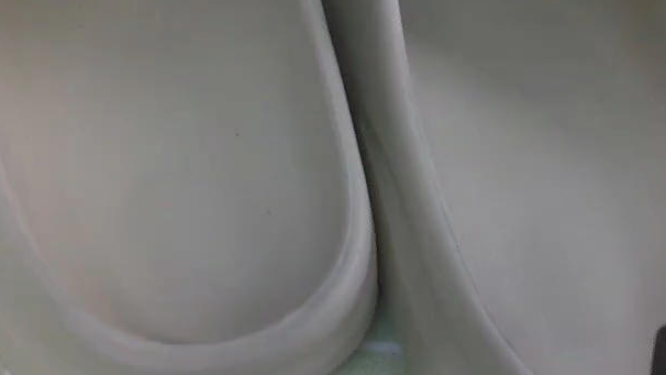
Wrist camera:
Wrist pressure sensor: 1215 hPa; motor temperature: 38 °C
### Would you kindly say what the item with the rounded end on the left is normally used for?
It appears to be for wearing on the foot.

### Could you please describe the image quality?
Dim and slightly blurry

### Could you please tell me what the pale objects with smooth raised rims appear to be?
A pair of slides

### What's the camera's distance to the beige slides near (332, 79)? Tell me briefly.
Around 9.2 in.

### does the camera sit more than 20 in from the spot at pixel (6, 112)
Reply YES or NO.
NO.

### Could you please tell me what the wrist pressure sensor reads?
The wrist pressure sensor reads 1215 hPa.

